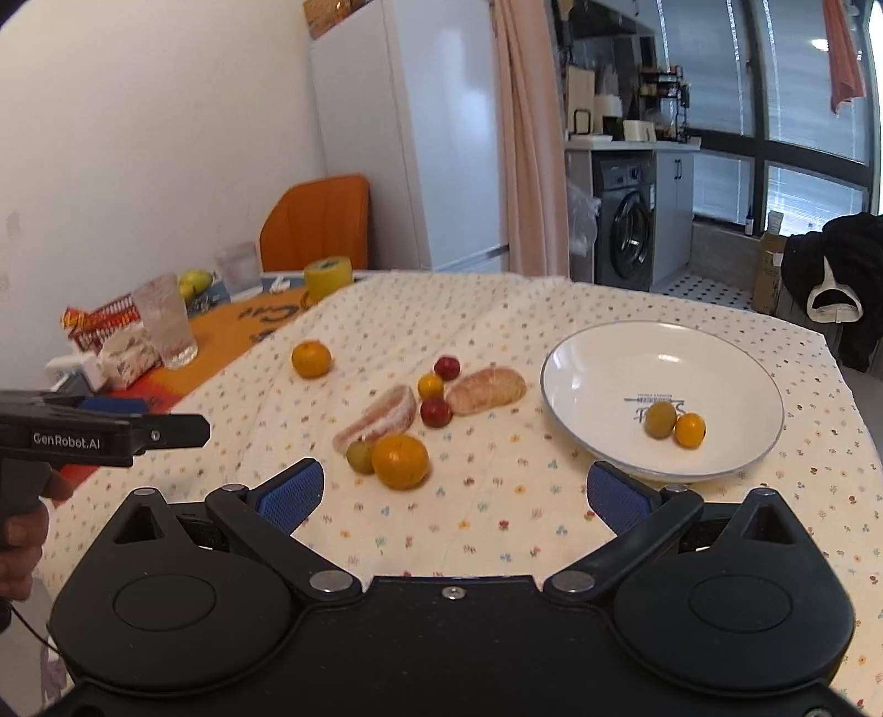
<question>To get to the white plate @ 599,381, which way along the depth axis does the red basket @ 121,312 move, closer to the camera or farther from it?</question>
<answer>closer</answer>
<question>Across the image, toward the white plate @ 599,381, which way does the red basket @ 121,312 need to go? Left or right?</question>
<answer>right</answer>
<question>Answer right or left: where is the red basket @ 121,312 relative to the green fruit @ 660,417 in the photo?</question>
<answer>left</answer>
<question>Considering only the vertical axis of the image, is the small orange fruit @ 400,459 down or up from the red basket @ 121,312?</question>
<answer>down</answer>
